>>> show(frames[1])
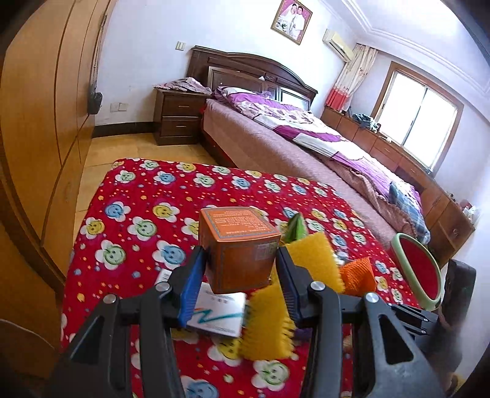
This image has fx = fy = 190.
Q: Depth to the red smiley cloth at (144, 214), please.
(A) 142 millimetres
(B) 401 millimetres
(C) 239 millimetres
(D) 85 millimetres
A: (C) 239 millimetres
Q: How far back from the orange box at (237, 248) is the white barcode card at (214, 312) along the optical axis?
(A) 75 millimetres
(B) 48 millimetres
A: (B) 48 millimetres
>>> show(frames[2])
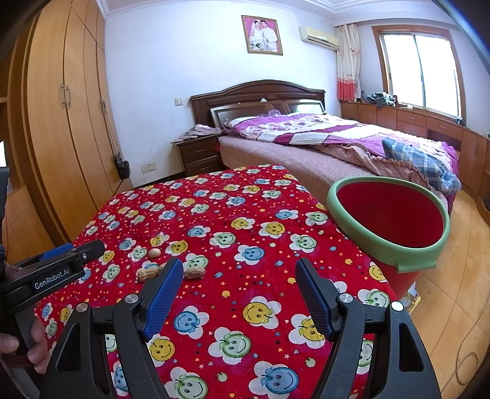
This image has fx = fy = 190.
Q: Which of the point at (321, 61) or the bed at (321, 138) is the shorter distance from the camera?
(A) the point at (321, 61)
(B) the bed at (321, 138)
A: (B) the bed at (321, 138)
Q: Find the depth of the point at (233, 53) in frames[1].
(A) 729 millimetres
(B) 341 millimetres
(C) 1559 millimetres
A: (C) 1559 millimetres
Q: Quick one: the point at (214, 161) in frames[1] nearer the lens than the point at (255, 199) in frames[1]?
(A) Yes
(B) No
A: (B) No
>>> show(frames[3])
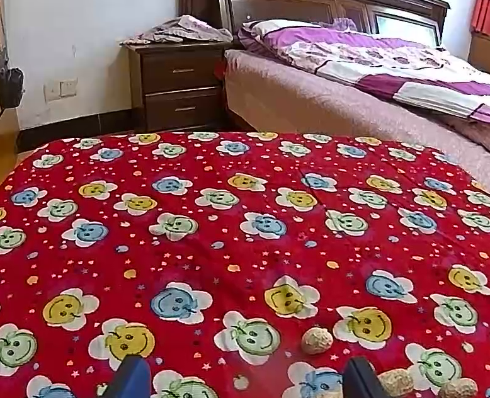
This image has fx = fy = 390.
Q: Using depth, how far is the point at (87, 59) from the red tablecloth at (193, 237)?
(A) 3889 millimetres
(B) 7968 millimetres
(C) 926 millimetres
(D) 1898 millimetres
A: (D) 1898 millimetres
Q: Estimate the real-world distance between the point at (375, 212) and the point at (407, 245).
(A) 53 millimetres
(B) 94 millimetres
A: (A) 53 millimetres
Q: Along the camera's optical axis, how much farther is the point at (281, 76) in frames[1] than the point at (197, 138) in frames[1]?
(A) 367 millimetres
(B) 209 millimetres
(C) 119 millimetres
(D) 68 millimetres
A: (A) 367 millimetres
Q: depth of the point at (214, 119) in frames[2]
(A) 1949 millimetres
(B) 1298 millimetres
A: (A) 1949 millimetres
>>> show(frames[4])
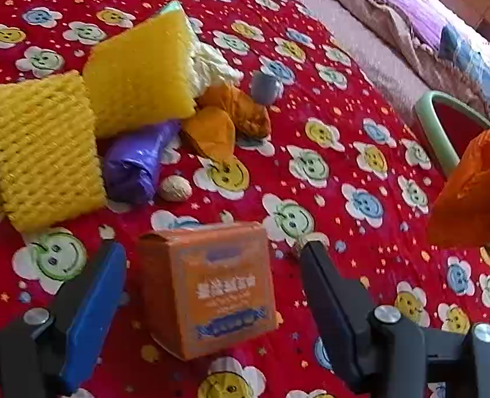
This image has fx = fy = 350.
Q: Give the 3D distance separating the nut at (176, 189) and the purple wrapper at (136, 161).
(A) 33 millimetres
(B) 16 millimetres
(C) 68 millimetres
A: (A) 33 millimetres
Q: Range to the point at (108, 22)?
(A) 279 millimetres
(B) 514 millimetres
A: (A) 279 millimetres
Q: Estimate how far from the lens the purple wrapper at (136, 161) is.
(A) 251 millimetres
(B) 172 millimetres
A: (B) 172 millimetres
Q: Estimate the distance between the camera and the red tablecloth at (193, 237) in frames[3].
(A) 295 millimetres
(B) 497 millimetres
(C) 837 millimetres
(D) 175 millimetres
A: (A) 295 millimetres
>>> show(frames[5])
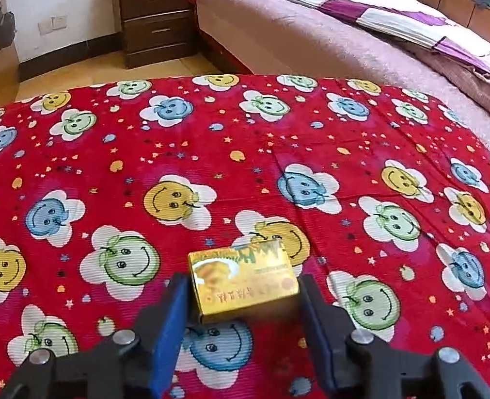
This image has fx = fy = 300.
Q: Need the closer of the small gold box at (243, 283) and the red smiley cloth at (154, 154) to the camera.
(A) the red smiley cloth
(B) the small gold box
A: (B) the small gold box
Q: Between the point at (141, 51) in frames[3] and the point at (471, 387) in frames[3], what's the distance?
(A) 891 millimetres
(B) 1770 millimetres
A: (B) 1770 millimetres
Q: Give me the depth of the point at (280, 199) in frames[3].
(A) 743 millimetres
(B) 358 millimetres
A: (B) 358 millimetres
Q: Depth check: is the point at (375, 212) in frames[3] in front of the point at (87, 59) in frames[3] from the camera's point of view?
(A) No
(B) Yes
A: (B) Yes
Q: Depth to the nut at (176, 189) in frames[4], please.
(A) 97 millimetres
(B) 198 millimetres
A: (B) 198 millimetres
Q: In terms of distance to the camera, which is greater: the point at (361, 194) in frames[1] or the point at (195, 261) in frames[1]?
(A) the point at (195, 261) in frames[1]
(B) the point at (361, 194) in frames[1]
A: (B) the point at (361, 194) in frames[1]
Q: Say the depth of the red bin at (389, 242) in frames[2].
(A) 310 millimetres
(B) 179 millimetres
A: (B) 179 millimetres
